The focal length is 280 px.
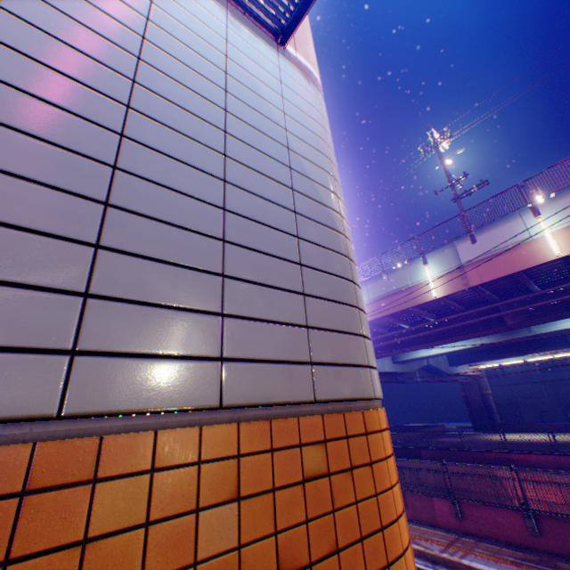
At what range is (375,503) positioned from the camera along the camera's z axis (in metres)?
2.02

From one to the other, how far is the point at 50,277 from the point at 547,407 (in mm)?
57403

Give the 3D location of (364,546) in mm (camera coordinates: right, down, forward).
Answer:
(514, 1686, 1838)

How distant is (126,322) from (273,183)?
179 centimetres

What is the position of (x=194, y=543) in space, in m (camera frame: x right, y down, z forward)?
(-0.41, 1.18, 1.30)

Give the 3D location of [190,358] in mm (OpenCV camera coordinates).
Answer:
(-529, 410, 1589)

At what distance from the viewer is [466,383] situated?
128 ft

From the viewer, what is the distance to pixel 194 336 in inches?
65.0

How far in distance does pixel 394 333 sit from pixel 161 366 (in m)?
20.3

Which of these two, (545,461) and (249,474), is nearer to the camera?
(249,474)

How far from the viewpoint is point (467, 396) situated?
127 feet

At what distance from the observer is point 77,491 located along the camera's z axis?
1129 mm

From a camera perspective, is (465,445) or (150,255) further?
(465,445)

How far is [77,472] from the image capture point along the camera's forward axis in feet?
3.76

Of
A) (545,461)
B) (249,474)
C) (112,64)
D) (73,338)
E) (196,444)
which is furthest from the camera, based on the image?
(545,461)

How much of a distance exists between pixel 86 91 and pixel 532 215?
52.5ft

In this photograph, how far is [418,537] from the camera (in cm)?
1026

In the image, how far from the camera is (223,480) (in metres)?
1.47

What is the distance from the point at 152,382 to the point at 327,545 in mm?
1415

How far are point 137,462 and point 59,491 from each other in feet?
0.90

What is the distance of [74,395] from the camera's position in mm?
1228

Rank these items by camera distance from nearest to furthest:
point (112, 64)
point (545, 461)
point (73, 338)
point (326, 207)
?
point (73, 338)
point (112, 64)
point (326, 207)
point (545, 461)

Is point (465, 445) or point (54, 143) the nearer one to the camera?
point (54, 143)
